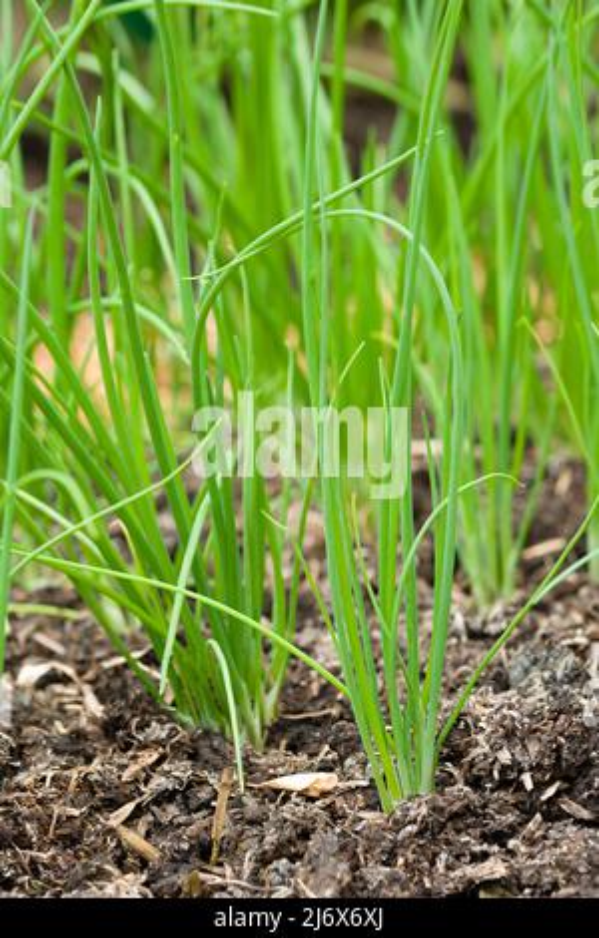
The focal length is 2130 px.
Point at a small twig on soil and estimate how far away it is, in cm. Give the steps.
Position in the image: (220, 813)
Edge pixels: (212, 865), (228, 767)
Size in pixels = √((228 − 212)² + (865 − 767)²) = 99 px
True size ≈ 2.7 cm
Distance from the camera = focal length × true size / size in pixels = 2130 × 2.7 / 99 = 58.1 cm
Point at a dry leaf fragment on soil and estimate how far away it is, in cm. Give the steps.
Position in the image: (304, 783)
Edge pixels: (252, 787), (338, 783)
Size in pixels = √((338 − 252)² + (787 − 783)²) = 86 px
True size ≈ 2.3 cm
Distance from the camera = focal length × true size / size in pixels = 2130 × 2.3 / 86 = 57.0 cm
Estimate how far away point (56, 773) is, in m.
0.585
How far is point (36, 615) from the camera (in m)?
0.723
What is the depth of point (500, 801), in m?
0.559
